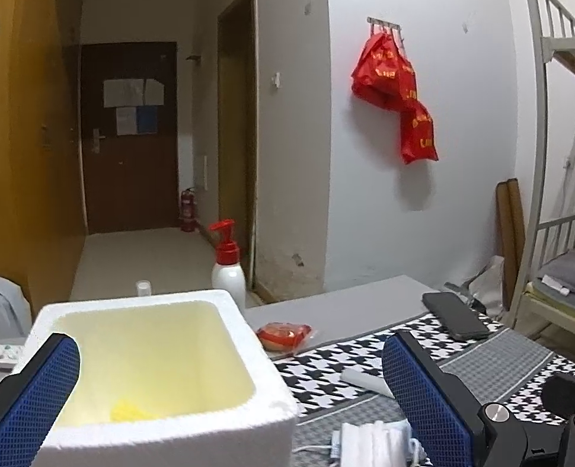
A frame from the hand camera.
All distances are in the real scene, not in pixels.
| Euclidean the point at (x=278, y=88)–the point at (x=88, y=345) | 1.81m |
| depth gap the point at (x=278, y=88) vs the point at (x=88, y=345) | 1.58m |
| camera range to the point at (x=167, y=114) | 3.61m |
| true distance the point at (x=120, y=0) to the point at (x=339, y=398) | 4.15m |
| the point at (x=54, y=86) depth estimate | 1.86m |
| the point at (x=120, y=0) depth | 3.02m |
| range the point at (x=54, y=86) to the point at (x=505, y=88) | 2.97m |
